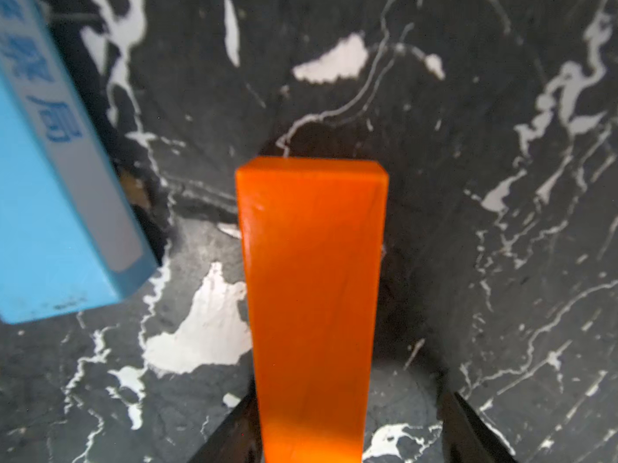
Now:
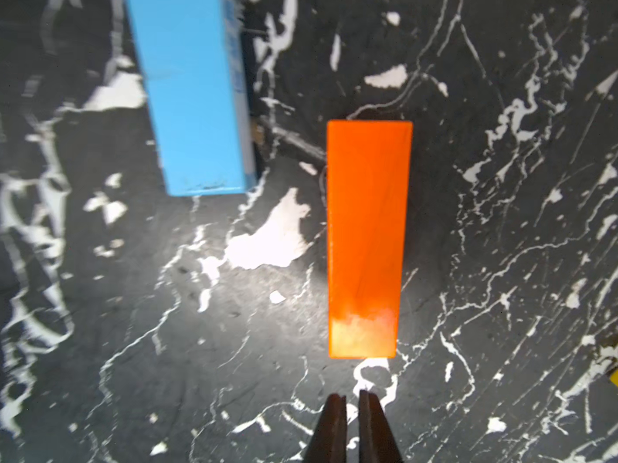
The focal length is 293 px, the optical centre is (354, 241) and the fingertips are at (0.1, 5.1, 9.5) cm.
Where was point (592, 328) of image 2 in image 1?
out of view
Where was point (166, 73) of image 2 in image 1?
out of view
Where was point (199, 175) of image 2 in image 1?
[41, 293]
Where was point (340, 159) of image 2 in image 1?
[261, 236]
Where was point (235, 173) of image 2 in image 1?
[98, 278]
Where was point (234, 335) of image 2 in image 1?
[188, 448]
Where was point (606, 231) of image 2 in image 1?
out of view
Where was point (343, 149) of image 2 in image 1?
[265, 219]
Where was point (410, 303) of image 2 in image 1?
[416, 382]
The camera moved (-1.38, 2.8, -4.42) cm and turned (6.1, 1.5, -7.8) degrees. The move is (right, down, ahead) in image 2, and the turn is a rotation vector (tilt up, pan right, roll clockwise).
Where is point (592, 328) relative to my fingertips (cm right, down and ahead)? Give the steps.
Match in image 1: out of view, so can't triangulate
Depth by eye: about 14.0 cm
Right of the camera: about 11.4 cm
Down from the camera: about 3.9 cm
Offset = (right, down, depth) - fingertips = (11.4, 3.9, 14.0) - (0.1, 5.1, 9.5) = (11.3, -1.2, 4.5) cm
Between the fingers? no
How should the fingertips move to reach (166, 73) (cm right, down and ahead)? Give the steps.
Match in image 1: out of view, so can't triangulate
Depth by eye: about 9.2 cm
Right of the camera: about -5.9 cm
Down from the camera: about -4.9 cm
Offset = (right, down, depth) - fingertips = (-5.9, -4.9, 9.2) - (0.1, 5.1, 9.5) = (-6.0, -10.0, -0.3) cm
Between the fingers? no
